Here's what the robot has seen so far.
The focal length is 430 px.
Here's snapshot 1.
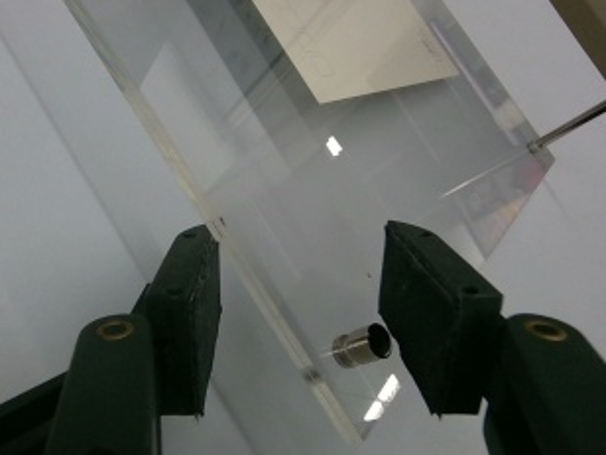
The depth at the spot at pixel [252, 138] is 0.177 m.
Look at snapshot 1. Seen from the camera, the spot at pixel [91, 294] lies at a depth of 0.128 m.
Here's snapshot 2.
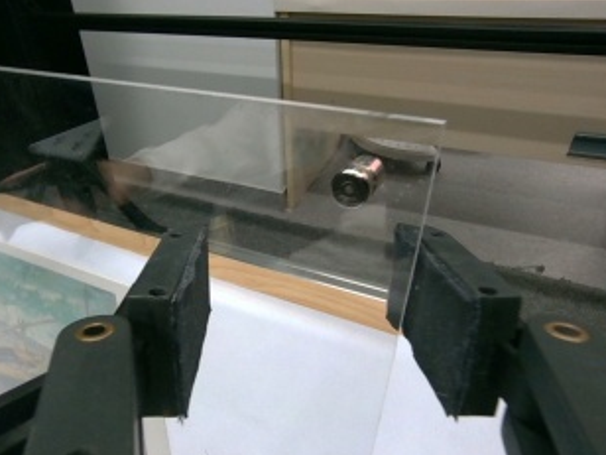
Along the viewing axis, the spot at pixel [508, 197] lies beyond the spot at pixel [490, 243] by 0.223 m.
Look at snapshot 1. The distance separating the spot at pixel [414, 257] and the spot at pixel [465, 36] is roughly 0.248 m.
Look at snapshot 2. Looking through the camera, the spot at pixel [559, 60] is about 1.090 m away.
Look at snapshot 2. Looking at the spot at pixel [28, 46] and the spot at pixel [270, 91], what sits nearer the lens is the spot at pixel [28, 46].
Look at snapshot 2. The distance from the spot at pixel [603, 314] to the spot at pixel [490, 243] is 0.356 m.
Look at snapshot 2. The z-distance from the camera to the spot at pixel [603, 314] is 1.199 m.
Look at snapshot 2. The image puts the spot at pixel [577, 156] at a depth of 1.186 m.
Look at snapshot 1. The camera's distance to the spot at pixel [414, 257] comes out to 0.089 m.
